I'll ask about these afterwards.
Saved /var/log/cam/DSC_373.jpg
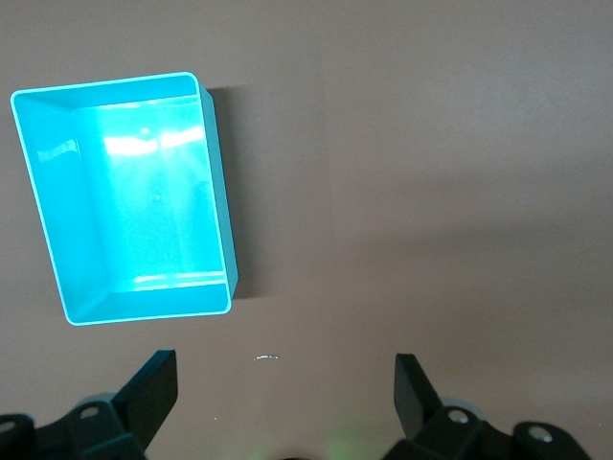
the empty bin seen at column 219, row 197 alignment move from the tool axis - left by 120 mm, up by 82 mm
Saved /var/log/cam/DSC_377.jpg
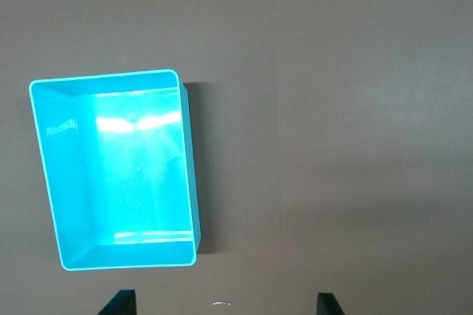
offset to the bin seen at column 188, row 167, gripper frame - left by 89 mm, up by 75 mm, forward by 368 mm
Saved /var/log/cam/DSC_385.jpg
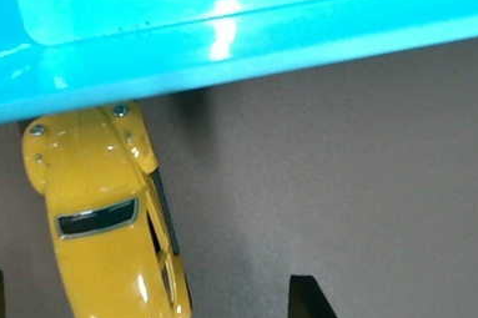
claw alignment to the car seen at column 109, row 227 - left by 13 mm, up by 25 mm
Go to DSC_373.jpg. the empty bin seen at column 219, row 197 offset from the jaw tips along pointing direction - 382 mm
